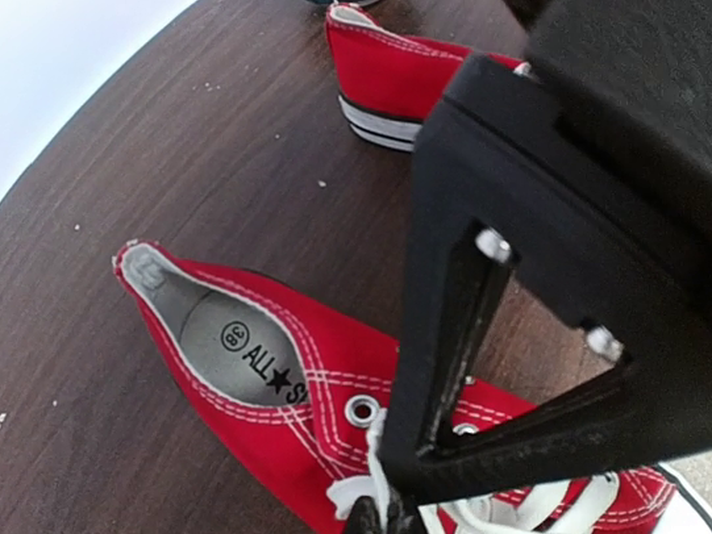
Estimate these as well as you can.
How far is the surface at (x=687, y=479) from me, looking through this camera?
13.4 centimeters
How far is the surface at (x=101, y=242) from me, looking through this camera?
25.6 centimeters
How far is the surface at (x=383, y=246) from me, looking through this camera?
21.4 centimeters
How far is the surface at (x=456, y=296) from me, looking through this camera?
7.3 centimeters
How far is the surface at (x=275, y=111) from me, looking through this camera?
27.8 centimeters
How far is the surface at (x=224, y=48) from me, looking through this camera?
33.5 centimeters
